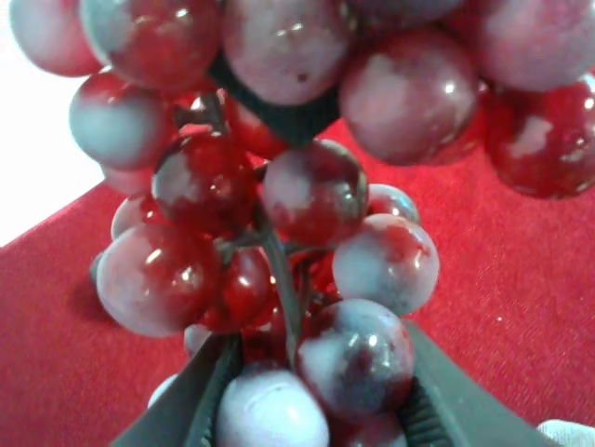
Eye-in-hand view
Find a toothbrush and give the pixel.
Not in frame.
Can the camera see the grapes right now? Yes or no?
Yes.
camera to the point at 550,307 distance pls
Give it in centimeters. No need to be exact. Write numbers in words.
Thirty-nine centimetres.
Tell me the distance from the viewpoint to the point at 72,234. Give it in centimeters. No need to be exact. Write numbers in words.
Forty-one centimetres.
